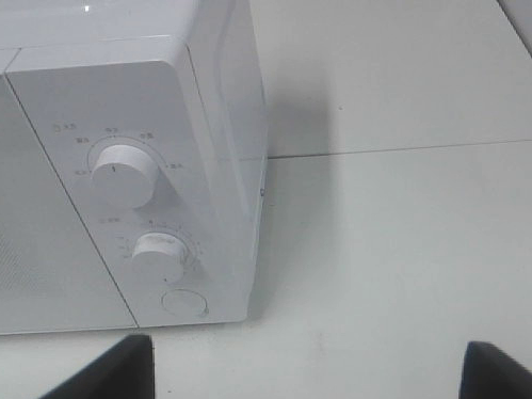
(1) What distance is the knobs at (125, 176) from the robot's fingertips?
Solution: about 8.9 inches
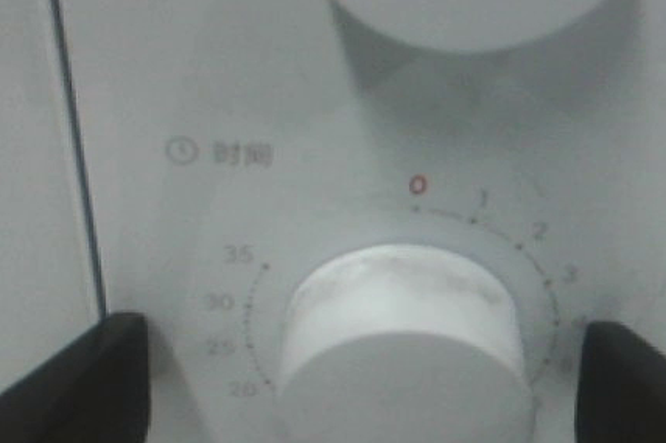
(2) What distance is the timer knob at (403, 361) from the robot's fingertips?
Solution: about 0.8 inches
